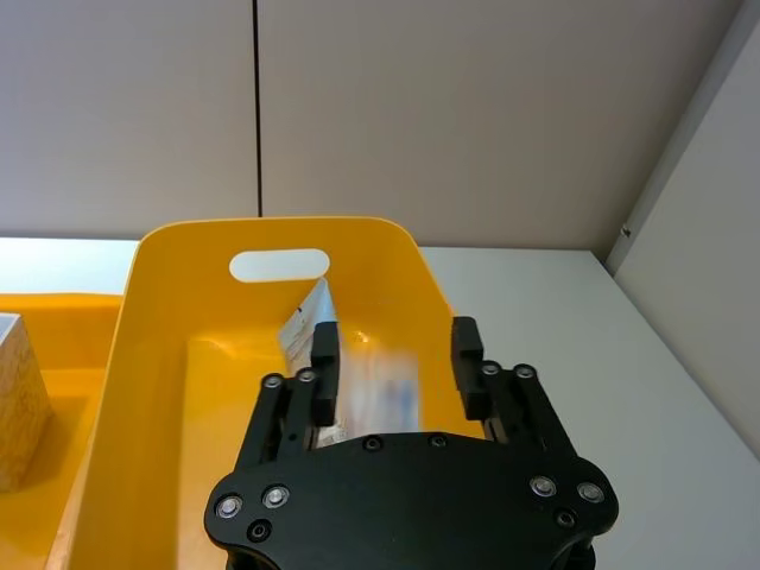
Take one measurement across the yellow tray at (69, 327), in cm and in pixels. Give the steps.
Physical size ≈ 14.1 cm
Edges: (60, 295), (60, 519)
Apparent size = 519 - 295 = 224 px
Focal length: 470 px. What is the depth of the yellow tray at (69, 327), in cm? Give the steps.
Depth = focal length * physical size / apparent size = 470 * 14.1 / 224 = 29.6 cm
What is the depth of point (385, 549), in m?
0.089
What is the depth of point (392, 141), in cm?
44.0
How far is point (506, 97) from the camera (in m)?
0.419
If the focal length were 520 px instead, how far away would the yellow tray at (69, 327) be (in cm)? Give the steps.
Depth = focal length * physical size / apparent size = 520 * 14.1 / 224 = 32.7 cm
